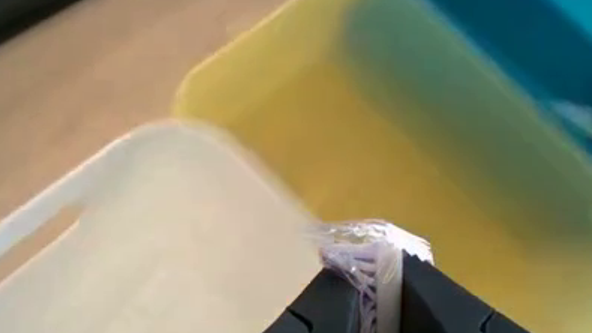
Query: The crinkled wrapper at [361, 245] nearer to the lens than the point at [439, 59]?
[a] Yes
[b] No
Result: [a] Yes
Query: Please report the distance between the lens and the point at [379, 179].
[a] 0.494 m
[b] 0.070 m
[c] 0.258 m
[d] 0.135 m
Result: [c] 0.258 m
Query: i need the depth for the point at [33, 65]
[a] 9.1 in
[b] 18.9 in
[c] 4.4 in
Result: [a] 9.1 in
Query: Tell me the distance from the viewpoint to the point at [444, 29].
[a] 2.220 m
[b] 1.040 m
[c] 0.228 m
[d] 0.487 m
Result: [c] 0.228 m
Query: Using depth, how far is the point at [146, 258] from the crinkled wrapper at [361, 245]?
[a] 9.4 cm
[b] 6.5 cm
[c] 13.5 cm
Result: [c] 13.5 cm
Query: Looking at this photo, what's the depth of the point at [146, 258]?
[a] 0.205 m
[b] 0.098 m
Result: [a] 0.205 m
